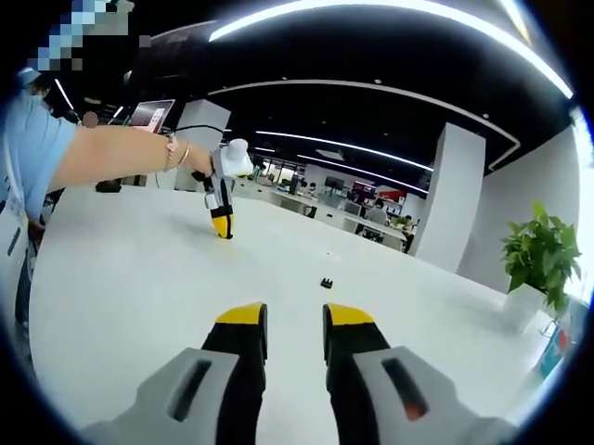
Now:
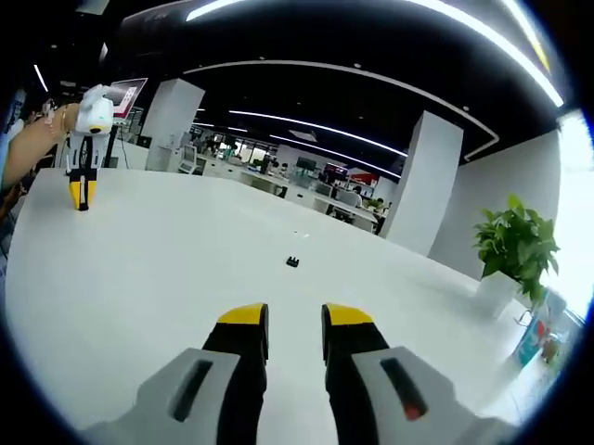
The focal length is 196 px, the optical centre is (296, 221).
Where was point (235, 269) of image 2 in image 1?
[266, 287]
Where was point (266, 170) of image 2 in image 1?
[295, 190]
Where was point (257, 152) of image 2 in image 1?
[285, 172]
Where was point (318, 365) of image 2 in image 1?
hidden
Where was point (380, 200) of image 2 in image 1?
[409, 217]
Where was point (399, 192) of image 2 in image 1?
[427, 208]
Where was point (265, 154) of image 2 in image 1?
[294, 174]
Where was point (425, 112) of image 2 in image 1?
[447, 124]
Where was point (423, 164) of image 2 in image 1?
[449, 177]
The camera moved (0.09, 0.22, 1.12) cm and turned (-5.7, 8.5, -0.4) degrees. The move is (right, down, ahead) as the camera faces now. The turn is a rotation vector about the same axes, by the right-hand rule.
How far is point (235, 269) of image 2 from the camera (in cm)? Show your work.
Match in image 1: (266, 287)
Lens distortion: small
Without the rotation = (266, 287) rotated by (5.7, -8.5, 0.4) degrees = (236, 267)
Parallax in y = 267 - 269 = -2 px, too small to triangulate
Depth by eye ≈ 25.5 cm
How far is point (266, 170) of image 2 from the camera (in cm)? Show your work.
Match in image 1: (295, 190)
Lens distortion: small
Without the rotation = (295, 190) rotated by (5.7, -8.5, 0.4) degrees = (266, 169)
Parallax in y = 169 - 170 = -1 px, too small to triangulate
Depth by eye ≈ 348.5 cm
